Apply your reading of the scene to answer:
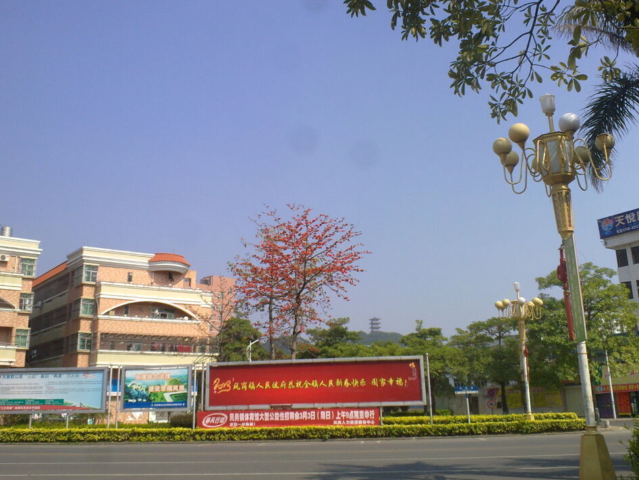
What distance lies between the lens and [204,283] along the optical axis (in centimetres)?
7574

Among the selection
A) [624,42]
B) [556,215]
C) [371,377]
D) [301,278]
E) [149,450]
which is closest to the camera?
[556,215]

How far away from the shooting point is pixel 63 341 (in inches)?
1727

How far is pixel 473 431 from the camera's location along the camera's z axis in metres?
22.7

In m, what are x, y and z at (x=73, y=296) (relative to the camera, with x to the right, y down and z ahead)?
(-17.45, 4.02, 42.99)

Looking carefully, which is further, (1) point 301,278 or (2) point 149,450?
(1) point 301,278

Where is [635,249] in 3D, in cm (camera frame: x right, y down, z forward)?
(2188, 68, 4042)

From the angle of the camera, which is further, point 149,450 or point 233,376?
point 233,376

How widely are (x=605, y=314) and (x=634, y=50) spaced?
2805 centimetres

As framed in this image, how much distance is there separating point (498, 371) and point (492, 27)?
1367 inches

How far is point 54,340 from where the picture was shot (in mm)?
45756

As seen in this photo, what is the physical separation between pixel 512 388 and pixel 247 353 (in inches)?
732

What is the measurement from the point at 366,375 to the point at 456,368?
18.3 m

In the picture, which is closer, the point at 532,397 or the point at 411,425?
the point at 411,425

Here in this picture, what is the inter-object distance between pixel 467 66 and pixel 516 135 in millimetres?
3748

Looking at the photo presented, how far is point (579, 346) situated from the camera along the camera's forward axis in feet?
33.0

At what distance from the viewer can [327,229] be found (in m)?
28.6

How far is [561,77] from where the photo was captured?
255 inches

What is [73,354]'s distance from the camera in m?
41.3

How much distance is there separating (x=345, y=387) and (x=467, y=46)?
59.8 feet

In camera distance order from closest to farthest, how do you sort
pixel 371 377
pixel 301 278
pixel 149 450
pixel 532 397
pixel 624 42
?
pixel 624 42 → pixel 149 450 → pixel 371 377 → pixel 301 278 → pixel 532 397

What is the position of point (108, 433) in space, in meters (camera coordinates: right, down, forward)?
(-8.21, 7.56, 23.85)

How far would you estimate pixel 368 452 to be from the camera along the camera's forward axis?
17098 mm
